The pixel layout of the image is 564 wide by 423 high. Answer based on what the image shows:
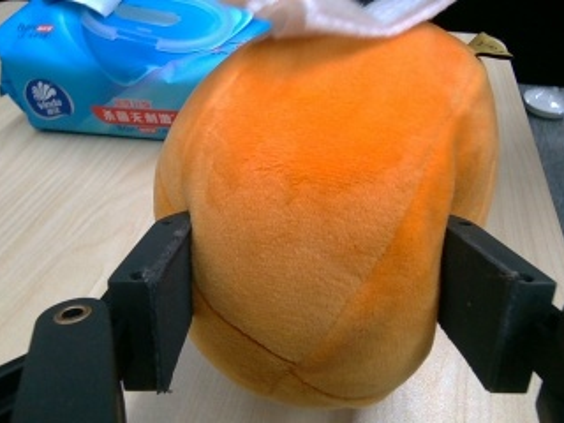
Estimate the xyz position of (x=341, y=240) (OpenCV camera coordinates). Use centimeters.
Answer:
(1.1, 0.5, 7.2)

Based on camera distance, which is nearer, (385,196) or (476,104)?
(385,196)

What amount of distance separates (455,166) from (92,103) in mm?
230

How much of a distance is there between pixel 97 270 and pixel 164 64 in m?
0.125

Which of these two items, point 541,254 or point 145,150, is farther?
point 145,150

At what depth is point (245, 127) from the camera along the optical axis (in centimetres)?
8.0

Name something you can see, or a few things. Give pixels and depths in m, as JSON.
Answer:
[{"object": "orange plush ball", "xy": [326, 192], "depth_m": 0.073}]

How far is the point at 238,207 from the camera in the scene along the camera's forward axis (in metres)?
0.076

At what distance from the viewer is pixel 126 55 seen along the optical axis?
0.229 m

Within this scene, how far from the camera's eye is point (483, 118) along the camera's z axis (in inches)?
3.82

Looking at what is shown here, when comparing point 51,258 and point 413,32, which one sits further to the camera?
point 51,258

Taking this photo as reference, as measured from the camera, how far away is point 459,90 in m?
0.095

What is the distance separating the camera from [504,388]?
6.9 centimetres

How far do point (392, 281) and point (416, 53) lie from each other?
65mm

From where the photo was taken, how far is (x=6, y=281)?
19.1 centimetres

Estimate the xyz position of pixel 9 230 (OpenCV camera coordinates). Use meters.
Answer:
(-0.155, 0.011, 0.214)

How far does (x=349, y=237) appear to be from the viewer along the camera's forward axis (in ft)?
0.236
